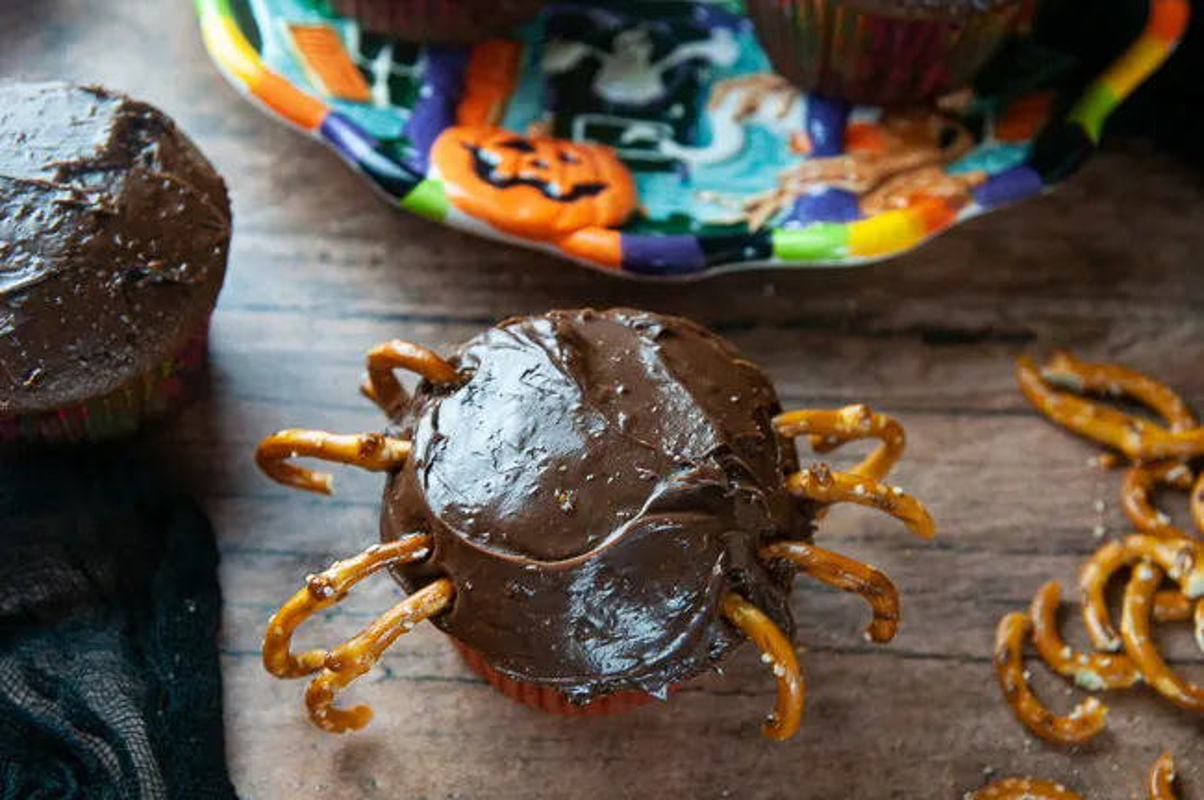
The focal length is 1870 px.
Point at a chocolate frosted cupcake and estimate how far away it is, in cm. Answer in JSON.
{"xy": [589, 515], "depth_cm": 31.5}
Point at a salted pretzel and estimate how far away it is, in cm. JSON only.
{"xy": [775, 662], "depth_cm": 31.9}
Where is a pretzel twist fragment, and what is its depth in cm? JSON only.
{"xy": [326, 599], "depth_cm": 31.9}
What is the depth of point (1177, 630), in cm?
37.7
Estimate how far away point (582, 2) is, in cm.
47.0
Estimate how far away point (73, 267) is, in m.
0.351
